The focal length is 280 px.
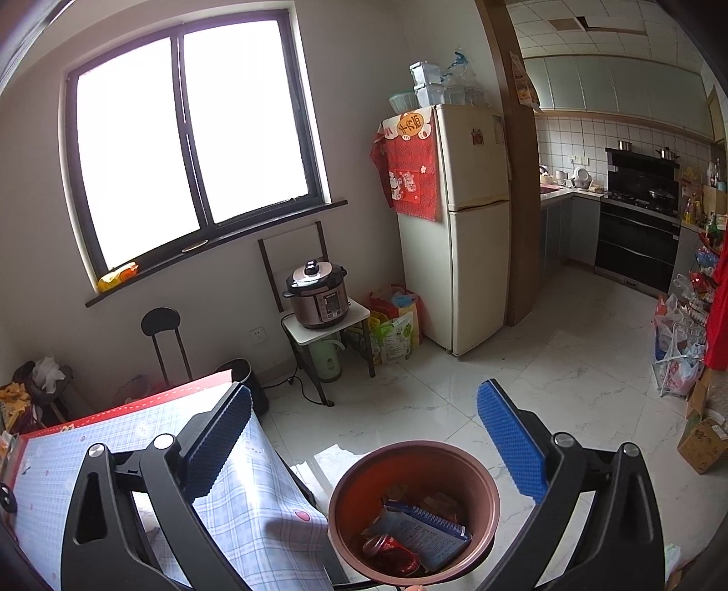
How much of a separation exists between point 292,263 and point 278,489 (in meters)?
1.280

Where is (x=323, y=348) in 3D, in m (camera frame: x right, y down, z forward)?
(-0.207, 0.242, 1.480)

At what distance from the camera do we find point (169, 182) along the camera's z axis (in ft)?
3.662

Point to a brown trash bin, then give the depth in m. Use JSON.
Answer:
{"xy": [414, 514], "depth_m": 0.358}

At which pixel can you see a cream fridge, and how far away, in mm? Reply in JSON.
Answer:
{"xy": [460, 227], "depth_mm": 1209}

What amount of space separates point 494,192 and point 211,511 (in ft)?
5.261

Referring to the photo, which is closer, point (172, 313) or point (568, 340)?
point (172, 313)

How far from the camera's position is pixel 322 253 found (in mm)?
1570

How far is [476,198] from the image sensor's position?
3.941ft

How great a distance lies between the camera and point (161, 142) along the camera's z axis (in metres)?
1.002

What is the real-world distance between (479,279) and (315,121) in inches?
48.85

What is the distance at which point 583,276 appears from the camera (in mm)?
2127

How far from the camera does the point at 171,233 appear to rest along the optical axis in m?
1.217

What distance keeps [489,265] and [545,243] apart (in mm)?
1005

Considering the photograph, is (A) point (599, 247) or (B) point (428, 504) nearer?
(B) point (428, 504)

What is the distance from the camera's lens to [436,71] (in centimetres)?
95.5

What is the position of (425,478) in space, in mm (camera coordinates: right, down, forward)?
(116, 324, 435)

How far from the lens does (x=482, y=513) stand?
12.54 inches

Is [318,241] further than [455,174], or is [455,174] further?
[318,241]

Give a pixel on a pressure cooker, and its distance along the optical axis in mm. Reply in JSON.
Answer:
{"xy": [319, 293], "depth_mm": 1208}
